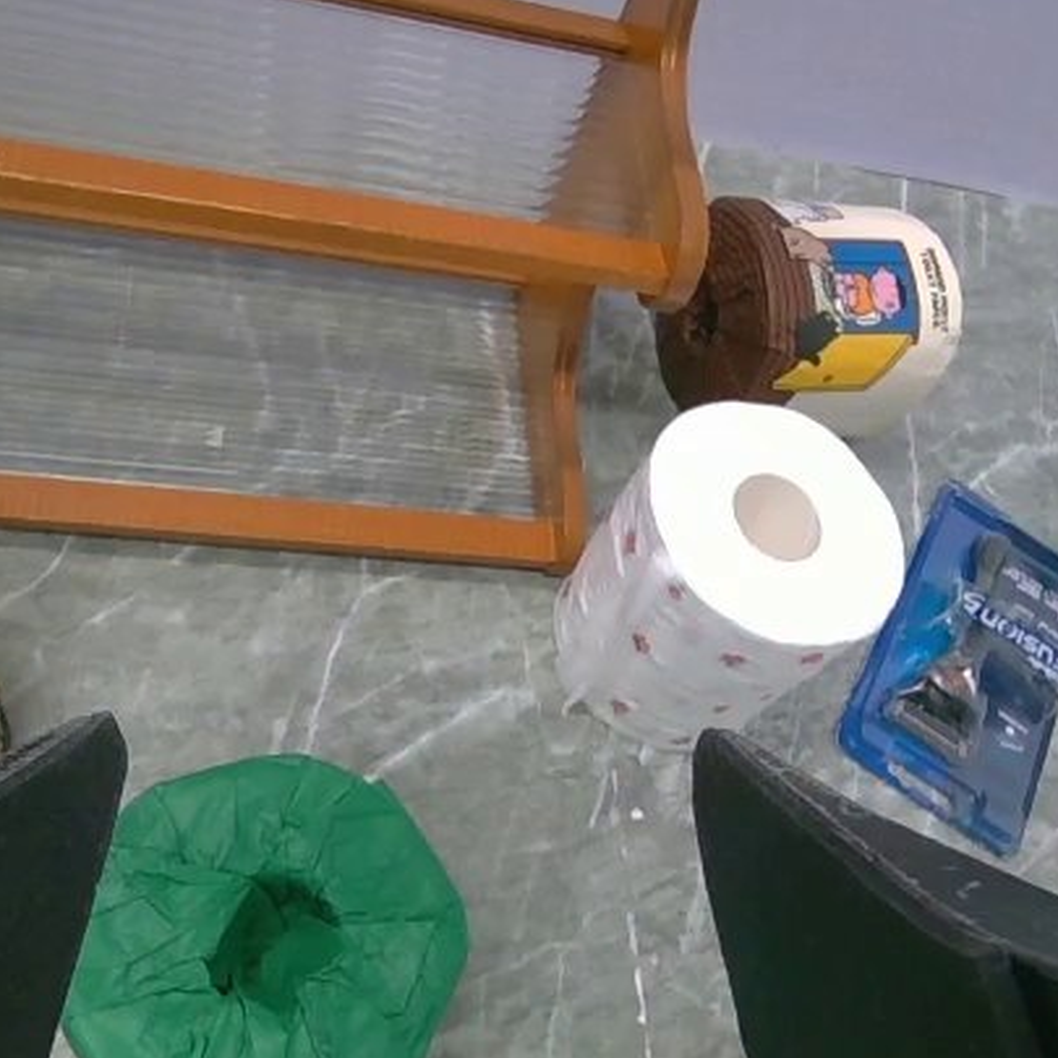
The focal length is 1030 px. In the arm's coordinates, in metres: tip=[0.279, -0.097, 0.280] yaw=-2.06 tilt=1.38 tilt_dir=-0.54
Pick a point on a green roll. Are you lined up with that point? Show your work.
Green roll: pixel (275, 952)
Where the gripper would land if lowered straight down: (275, 949)
Offset right in the picture ≈ -0.001 m
Offset up in the picture ≈ 0.000 m
Picture right, in the arm's axes = (cos(yaw), sin(yaw)) = (cos(-2.06), sin(-2.06)) = (-0.470, -0.883)
Picture up, in the arm's axes = (-sin(yaw), cos(yaw)) = (0.883, -0.470)
Move = offset right * picture right + offset up * picture up = -0.001 * (-0.470, -0.883) + 0.000 * (0.883, -0.470) = (0.000, 0.001) m
New position = tip + move = (0.279, -0.097) + (0.000, 0.001) = (0.279, -0.096) m
Length of the move = sqrt(0.000^2 + 0.001^2) = 0.001 m
Lined up (within 0.02 m)? 0.001 < 0.02, so yes
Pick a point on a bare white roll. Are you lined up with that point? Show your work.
Bare white roll: pixel (745, 560)
Where the gripper would land if lowered straight down: (275, 949)
Offset right in the picture ≈ 0.156 m
Offset up in the picture ≈ 0.144 m
Picture right, in the arm's axes = (cos(yaw), sin(yaw)) = (cos(-2.06), sin(-2.06)) = (-0.470, -0.883)
Picture up, in the arm's axes = (-sin(yaw), cos(yaw)) = (0.883, -0.470)
Move = offset right * picture right + offset up * picture up = 0.156 * (-0.470, -0.883) + 0.144 * (0.883, -0.470) = (0.054, -0.205) m
New position = tip + move = (0.279, -0.097) + (0.054, -0.205) = (0.333, -0.302) m
Length of the move = sqrt(0.054^2 + (-0.205)^2) = 0.212 m
Lined up (within 0.02 m)? 0.212 >= 0.02, so no
